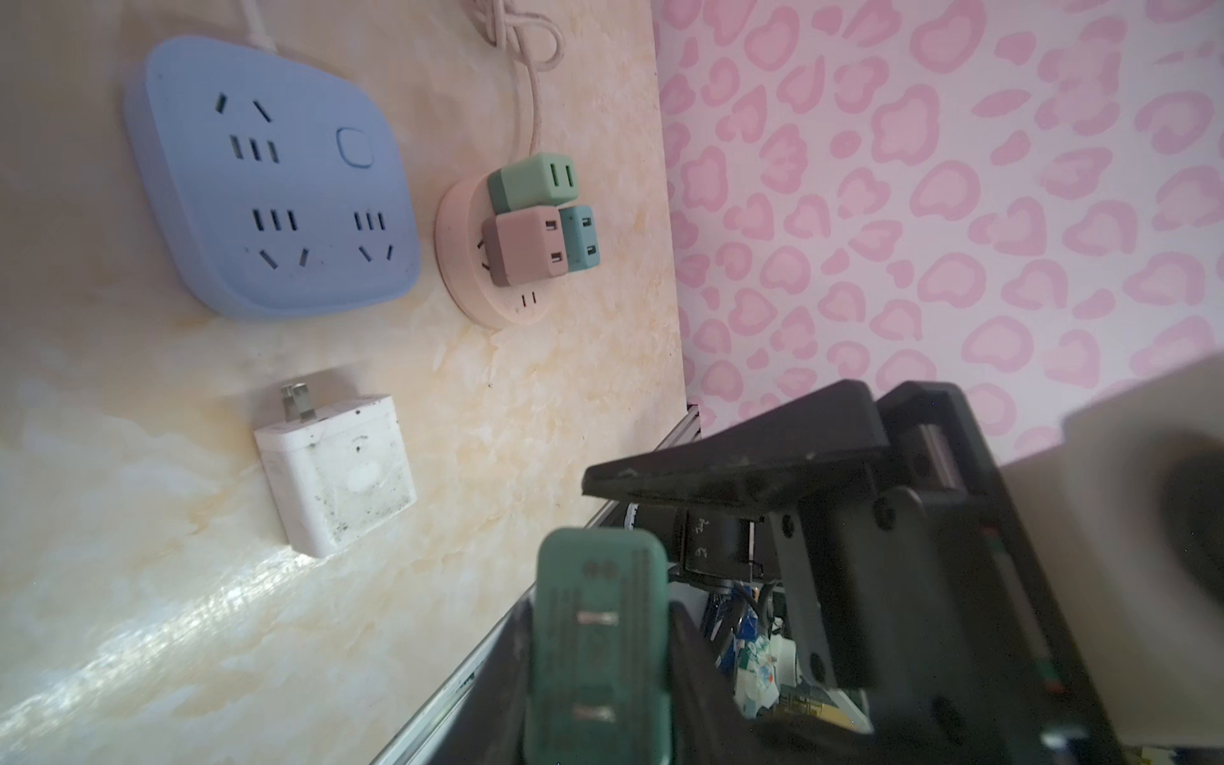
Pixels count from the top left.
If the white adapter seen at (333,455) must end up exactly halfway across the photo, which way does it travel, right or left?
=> right
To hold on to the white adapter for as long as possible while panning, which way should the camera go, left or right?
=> left
